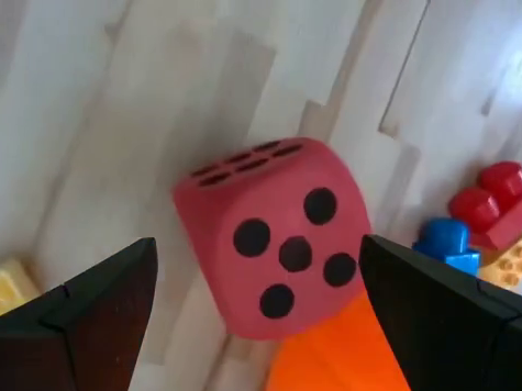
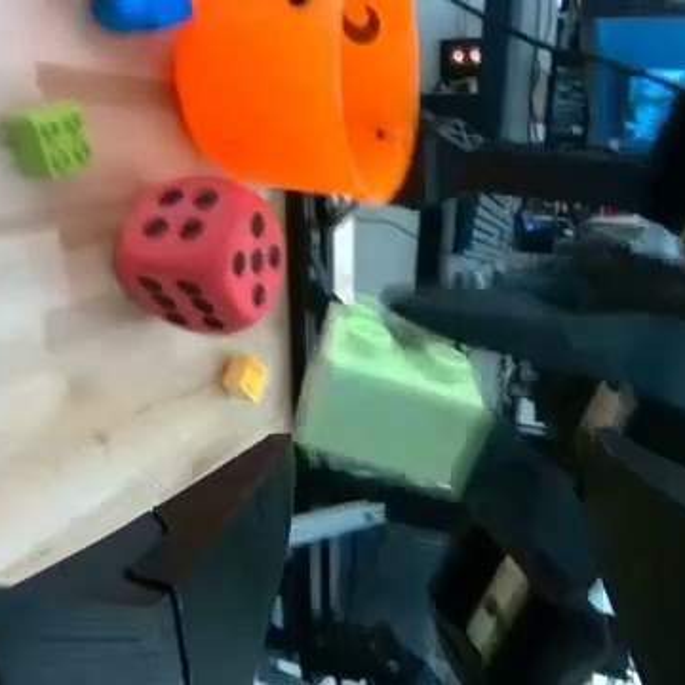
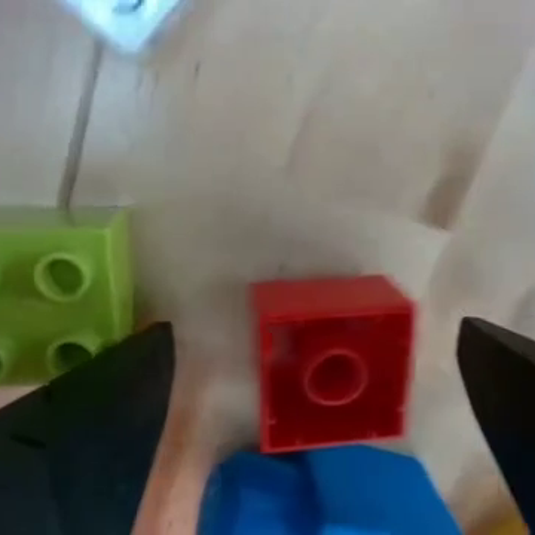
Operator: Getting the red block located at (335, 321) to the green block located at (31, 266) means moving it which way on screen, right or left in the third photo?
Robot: left
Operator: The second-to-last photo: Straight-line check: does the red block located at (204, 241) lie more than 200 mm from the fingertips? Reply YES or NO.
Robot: YES.
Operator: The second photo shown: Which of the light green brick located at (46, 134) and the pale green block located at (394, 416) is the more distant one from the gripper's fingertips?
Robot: light green brick
